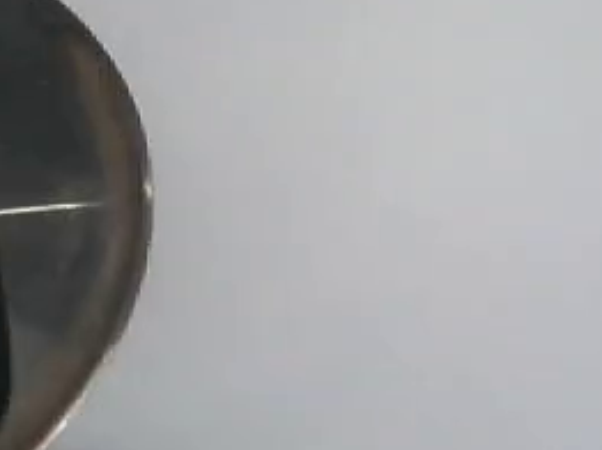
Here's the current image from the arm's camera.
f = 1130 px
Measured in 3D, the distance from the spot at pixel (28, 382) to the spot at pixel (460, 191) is 19.2 cm.
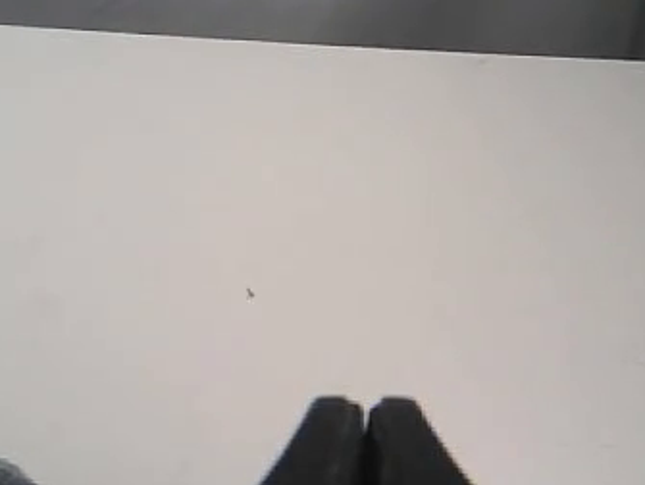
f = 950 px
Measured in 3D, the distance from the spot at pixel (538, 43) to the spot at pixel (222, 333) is 87.7 cm.
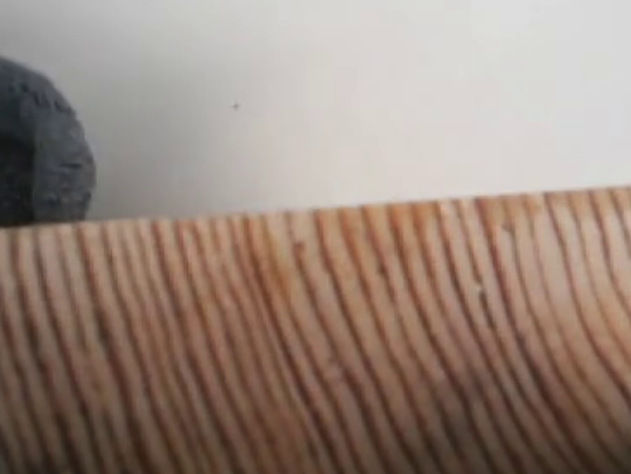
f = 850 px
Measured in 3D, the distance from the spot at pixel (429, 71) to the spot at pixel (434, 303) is 17.9 cm.
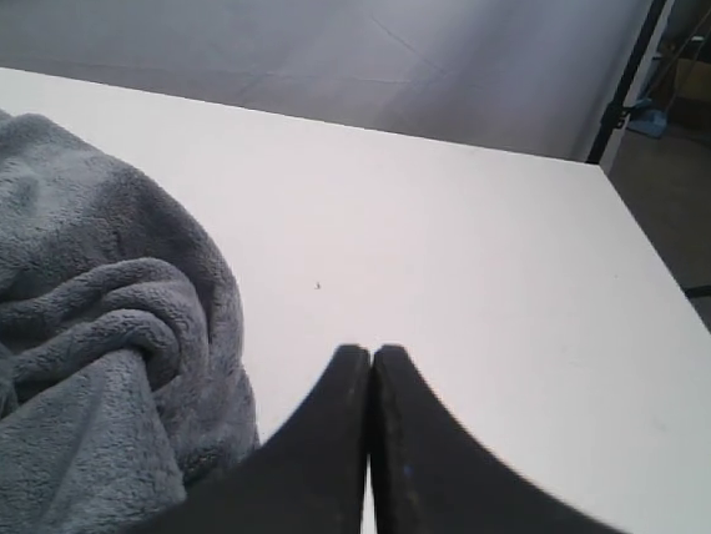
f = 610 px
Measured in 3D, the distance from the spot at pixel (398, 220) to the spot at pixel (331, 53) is 65.1 cm.
